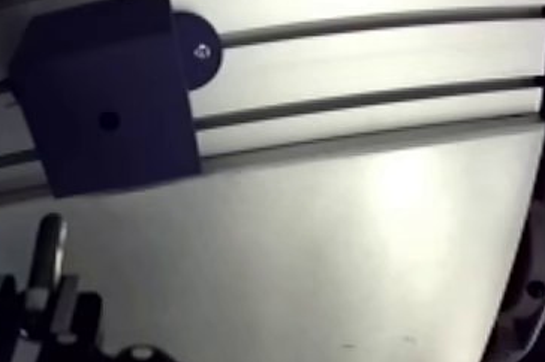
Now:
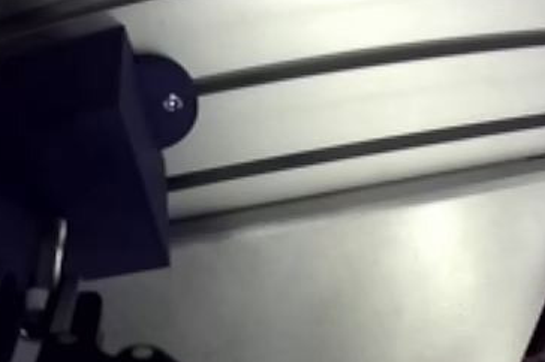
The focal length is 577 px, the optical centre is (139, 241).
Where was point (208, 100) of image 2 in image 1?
[230, 53]
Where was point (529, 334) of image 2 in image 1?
[502, 286]
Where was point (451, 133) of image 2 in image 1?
[428, 92]
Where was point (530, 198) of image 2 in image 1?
[498, 151]
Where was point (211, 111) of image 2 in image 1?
[232, 62]
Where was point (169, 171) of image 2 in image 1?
[195, 112]
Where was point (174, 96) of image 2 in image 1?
[203, 46]
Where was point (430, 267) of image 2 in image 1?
[412, 210]
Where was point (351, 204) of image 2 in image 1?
[344, 148]
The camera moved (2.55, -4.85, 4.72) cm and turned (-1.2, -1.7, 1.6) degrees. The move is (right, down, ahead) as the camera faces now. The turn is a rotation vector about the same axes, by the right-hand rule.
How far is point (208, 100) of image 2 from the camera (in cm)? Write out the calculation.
In image 1: (230, 53)
Lens distortion: too large to triangulate
Depth ≈ 25.3 cm
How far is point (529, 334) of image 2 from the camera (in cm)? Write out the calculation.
In image 1: (502, 286)
Lens distortion: too large to triangulate
Depth ≈ 35.0 cm
